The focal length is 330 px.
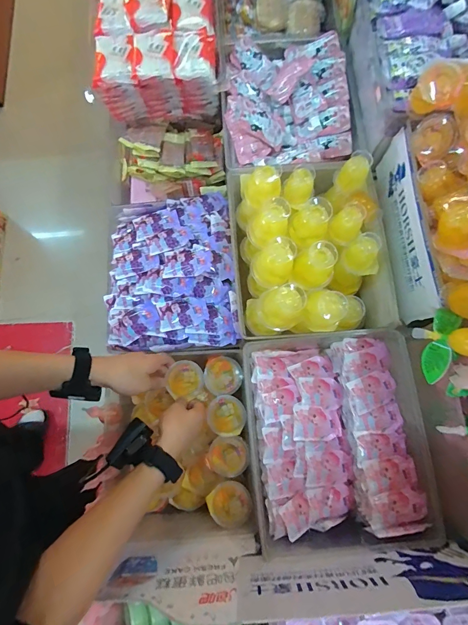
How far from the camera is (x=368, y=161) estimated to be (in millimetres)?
526

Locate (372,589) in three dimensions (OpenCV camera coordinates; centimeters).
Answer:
(14.9, 29.7, 35.0)

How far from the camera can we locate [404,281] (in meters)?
0.530

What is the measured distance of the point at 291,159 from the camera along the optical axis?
60.9cm

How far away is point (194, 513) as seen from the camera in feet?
2.001

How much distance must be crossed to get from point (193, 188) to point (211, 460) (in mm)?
559

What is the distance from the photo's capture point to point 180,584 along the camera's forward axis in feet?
1.451

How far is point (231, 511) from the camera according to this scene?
0.553m

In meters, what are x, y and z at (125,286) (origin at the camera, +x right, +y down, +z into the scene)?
(-0.195, -0.046, 0.587)

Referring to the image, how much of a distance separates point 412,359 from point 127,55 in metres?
0.742

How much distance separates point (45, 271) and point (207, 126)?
49.47 inches

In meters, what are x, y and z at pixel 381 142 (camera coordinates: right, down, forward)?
(0.255, -0.292, 0.563)

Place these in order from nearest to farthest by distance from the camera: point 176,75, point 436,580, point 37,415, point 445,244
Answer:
point 436,580
point 445,244
point 176,75
point 37,415

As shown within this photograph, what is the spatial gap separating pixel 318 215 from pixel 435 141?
0.187m

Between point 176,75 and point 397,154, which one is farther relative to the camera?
point 176,75

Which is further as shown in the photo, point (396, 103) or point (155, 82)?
point (155, 82)

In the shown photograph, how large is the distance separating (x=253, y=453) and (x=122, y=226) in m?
0.482

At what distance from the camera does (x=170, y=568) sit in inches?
18.50

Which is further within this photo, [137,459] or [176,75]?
[176,75]

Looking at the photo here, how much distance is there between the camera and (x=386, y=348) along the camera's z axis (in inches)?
21.41

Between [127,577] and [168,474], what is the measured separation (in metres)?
0.154

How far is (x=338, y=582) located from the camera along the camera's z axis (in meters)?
0.371

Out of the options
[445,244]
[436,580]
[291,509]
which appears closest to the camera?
[436,580]
